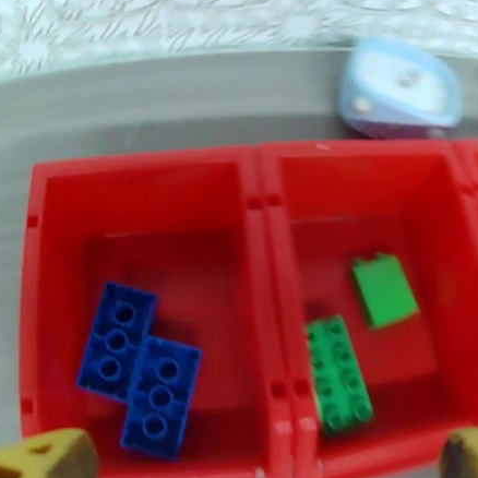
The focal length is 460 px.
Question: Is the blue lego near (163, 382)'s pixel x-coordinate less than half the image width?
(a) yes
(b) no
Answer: a

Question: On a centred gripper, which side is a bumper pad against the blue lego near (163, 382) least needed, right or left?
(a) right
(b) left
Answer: a

